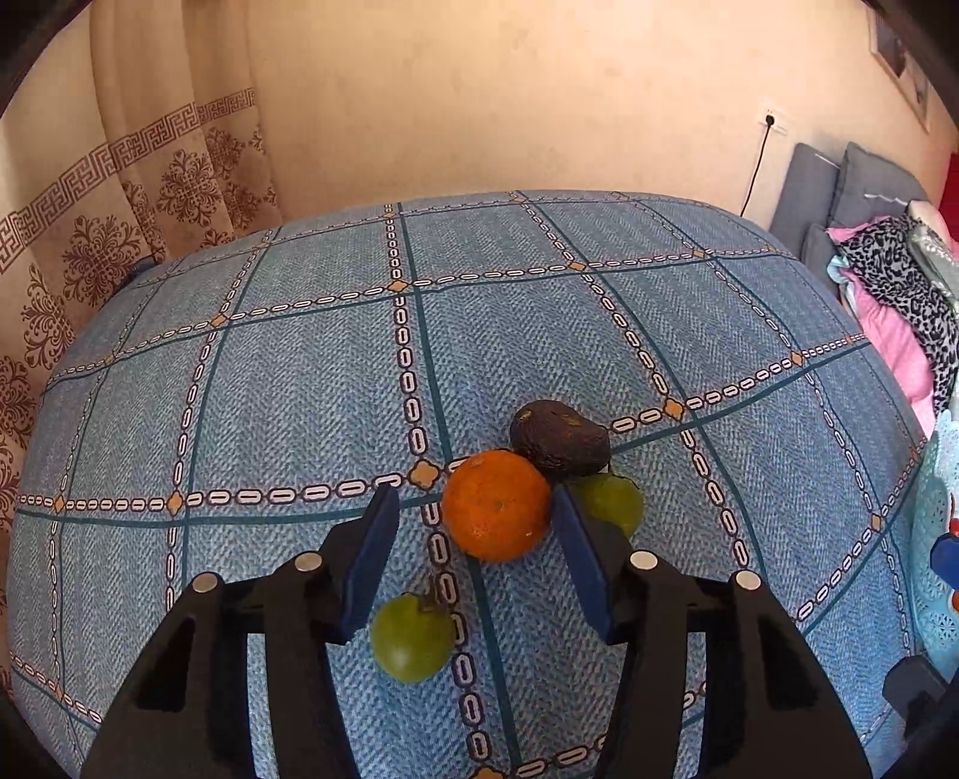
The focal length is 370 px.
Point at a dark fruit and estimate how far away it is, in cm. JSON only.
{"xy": [551, 434], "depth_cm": 13.4}
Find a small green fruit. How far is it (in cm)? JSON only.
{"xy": [611, 498], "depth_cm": 12.0}
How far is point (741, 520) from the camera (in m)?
0.132
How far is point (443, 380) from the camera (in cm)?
17.9
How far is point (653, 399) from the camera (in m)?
0.173
